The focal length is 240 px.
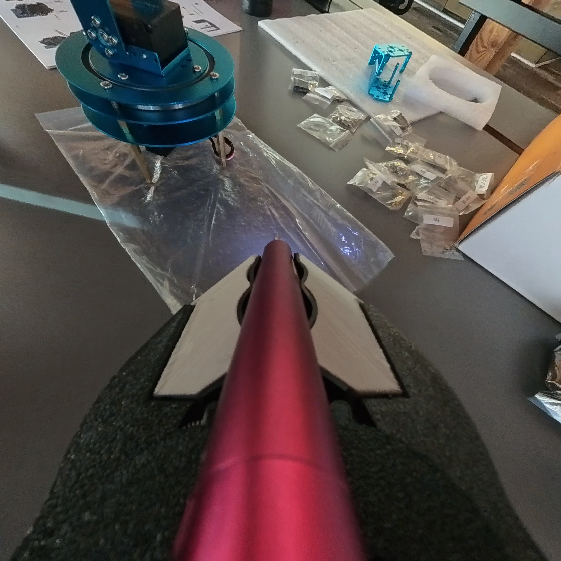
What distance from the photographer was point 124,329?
0.159 m

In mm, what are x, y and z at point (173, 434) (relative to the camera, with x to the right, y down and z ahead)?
(-23, 33, 51)

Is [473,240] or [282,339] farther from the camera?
[473,240]

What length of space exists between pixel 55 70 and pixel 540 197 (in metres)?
0.494

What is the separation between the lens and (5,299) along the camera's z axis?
15.8cm

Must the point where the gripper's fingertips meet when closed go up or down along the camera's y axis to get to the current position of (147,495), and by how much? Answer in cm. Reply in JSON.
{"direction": "down", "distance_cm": 5.4}

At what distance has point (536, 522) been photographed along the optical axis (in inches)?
5.50

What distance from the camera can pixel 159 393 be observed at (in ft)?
0.206

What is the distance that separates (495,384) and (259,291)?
0.660 feet

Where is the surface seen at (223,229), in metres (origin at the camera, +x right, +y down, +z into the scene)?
(-0.049, -0.044, 0.203)

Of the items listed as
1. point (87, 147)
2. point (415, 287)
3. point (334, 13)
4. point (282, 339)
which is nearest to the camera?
point (282, 339)

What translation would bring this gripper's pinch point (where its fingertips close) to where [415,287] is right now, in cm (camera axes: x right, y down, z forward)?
(11.7, 2.1, 5.1)

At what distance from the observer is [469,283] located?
0.212 metres

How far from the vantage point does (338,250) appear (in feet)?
0.685

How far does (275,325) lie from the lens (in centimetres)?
6.8

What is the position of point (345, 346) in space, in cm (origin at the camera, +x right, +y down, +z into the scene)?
(2.1, 2.1, 7.6)

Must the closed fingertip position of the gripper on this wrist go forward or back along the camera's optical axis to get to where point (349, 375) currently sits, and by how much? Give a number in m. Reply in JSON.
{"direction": "back", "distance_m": 0.085}

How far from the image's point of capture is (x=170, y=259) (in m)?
0.185

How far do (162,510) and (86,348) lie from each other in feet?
0.497

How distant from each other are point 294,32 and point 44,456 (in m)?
0.592

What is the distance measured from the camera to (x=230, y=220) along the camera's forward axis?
0.684 feet

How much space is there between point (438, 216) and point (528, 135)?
0.276 m

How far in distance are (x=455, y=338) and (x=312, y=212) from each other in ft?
0.524

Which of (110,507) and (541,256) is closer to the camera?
(110,507)

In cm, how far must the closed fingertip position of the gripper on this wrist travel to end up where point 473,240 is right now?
18.7

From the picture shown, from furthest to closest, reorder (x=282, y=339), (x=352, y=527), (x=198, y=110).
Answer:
(x=198, y=110)
(x=282, y=339)
(x=352, y=527)
